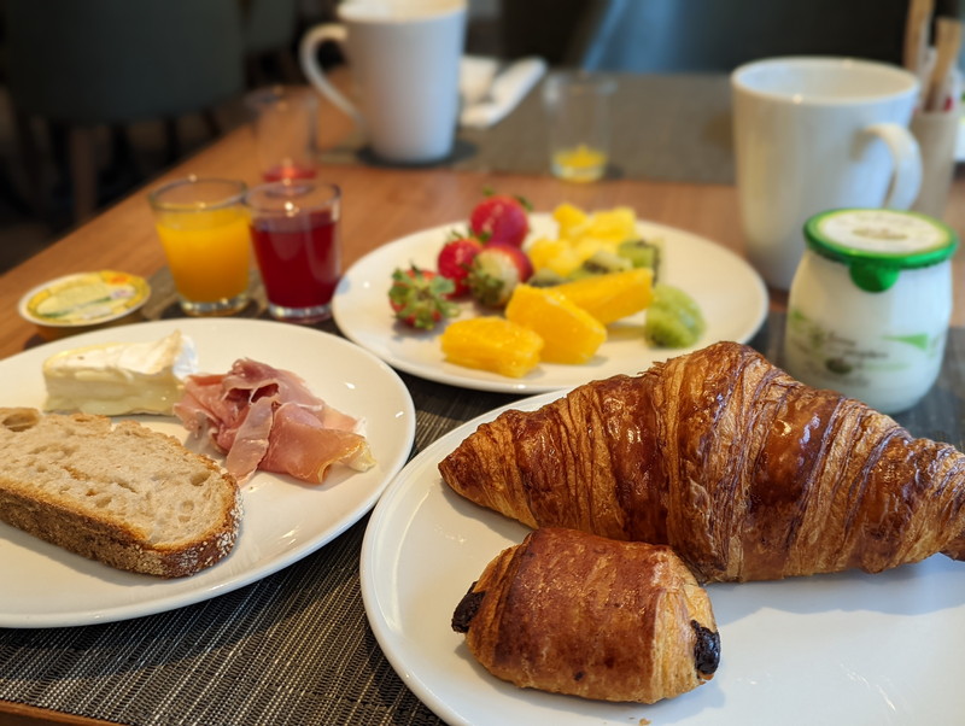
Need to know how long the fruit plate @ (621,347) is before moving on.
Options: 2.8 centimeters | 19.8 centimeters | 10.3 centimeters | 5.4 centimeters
19.8 centimeters
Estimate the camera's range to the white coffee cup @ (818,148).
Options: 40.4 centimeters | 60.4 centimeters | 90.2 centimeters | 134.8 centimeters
60.4 centimeters
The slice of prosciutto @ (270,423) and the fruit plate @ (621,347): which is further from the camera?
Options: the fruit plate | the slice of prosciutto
the fruit plate
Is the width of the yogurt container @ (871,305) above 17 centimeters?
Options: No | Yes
No
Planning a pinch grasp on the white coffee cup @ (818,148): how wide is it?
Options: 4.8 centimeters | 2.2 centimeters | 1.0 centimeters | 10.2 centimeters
10.2 centimeters
